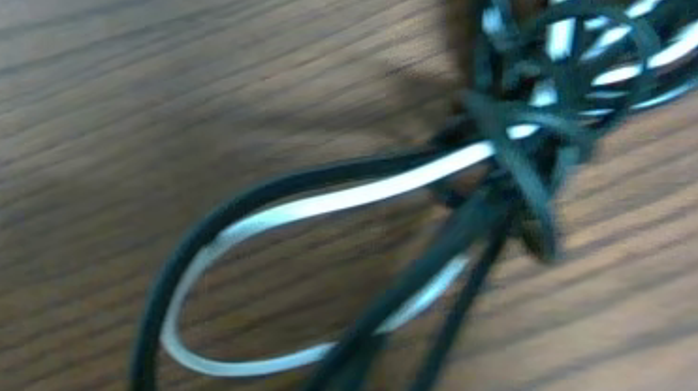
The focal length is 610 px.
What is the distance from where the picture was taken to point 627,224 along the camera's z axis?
17.0 centimetres

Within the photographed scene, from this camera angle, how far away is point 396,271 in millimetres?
160

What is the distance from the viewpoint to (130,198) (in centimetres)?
15.9

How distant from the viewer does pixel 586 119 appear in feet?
0.538

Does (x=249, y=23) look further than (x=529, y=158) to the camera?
Yes

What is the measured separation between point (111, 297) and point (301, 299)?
0.161ft

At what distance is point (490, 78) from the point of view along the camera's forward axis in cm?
17.5

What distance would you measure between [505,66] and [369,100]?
36 millimetres

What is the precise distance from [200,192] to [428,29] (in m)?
0.081

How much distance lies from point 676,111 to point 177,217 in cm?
14.0

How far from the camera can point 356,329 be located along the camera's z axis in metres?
0.150

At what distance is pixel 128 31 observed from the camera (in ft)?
0.574

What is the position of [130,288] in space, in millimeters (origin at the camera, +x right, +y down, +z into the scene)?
(-57, 24, 152)

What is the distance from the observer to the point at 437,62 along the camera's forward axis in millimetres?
181

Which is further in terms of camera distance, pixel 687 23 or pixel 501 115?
pixel 687 23

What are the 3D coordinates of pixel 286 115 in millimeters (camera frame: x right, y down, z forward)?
(-18, -22, 171)

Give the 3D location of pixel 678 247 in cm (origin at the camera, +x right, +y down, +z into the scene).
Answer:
(8.5, 1.4, 17.0)

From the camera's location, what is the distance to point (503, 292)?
161 millimetres

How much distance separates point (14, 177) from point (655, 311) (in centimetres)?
17.2

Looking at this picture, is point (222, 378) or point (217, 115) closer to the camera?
point (222, 378)
